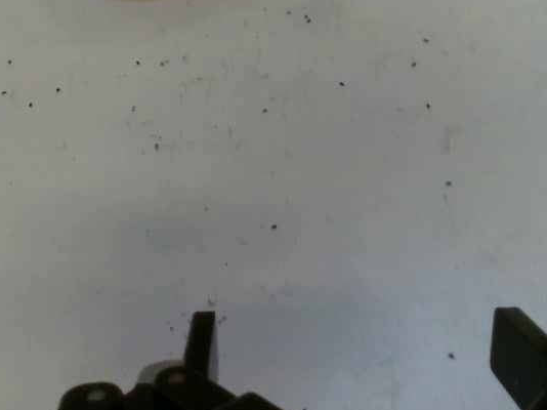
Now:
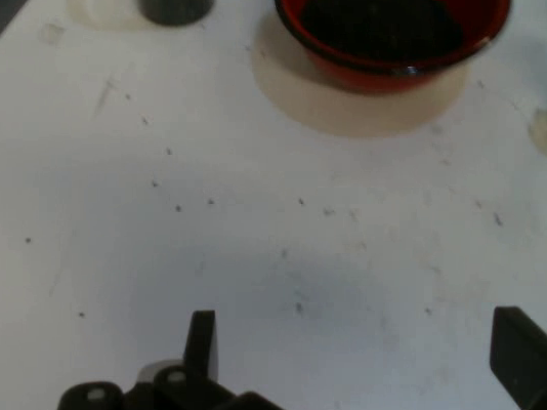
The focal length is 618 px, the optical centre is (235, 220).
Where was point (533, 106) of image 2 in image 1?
out of view
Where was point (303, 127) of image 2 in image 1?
[128, 1]
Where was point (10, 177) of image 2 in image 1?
out of view
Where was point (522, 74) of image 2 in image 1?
out of view
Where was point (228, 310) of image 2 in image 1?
[100, 169]
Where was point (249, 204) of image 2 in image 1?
[96, 79]
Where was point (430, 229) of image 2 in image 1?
[257, 46]
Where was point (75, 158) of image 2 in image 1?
out of view
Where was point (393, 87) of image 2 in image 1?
out of view
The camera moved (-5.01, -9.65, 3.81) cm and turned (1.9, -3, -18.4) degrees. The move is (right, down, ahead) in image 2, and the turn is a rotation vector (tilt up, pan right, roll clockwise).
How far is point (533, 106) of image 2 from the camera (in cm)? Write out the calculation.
In image 1: out of view, so can't triangulate
Depth by eye ~ 43.1 cm
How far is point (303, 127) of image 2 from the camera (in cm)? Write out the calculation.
In image 1: (128, 1)
Lens distortion: small
Without the rotation = (128, 1) rotated by (-1.9, 3, 18.4) degrees = (231, 7)
Shift in y = 7 - 127 = -120 px
Pixels from centre = 7 - 220 = -213 px
Depth = (focal length * move down - pixels from centre * move ahead) / shift = (618 * (-9.65) - (-213) * 3.81) / (-120) = (-5963.7 - (-811.53)) / (-120) = -5152.17 / (-120) = 42.9 cm
